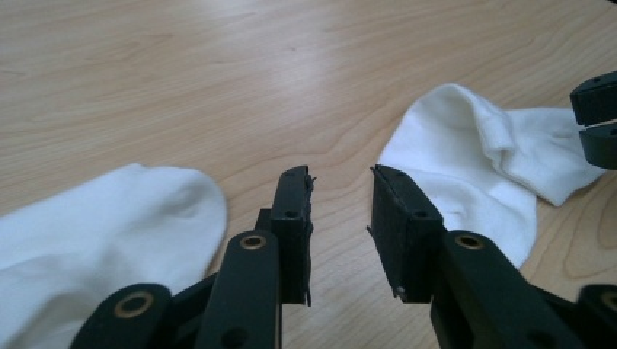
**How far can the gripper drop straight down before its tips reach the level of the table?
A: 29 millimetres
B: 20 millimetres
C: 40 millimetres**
C

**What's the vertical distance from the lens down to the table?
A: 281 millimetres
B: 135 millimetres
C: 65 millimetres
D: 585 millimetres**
B

